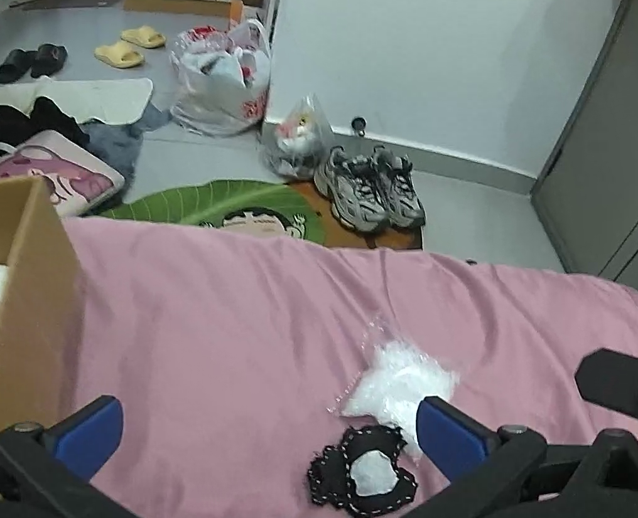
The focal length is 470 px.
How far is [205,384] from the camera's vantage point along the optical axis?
0.278m

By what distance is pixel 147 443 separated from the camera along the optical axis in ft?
0.793

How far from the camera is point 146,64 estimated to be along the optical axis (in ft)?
5.072

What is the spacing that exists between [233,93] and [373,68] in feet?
1.251

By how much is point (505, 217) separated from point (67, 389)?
1329mm

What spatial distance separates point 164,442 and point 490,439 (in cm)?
20.5

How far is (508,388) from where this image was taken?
31.7 centimetres

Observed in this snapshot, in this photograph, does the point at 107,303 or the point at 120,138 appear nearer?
the point at 107,303

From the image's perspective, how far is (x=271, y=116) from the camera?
1265 mm

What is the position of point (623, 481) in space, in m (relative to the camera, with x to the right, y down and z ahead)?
(0.067, 0.045, 0.076)

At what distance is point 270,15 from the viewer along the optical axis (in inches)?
51.28

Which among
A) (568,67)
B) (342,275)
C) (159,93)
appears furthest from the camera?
(159,93)

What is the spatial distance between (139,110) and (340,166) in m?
0.660

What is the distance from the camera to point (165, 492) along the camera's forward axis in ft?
0.733

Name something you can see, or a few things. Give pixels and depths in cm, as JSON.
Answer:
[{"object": "pink bed cover", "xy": [213, 310], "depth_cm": 31.8}]

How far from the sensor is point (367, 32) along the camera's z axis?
3.671ft

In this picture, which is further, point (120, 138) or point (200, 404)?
point (120, 138)

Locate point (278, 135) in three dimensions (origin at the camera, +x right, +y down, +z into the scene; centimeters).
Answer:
(-10.2, -32.4, 119.5)
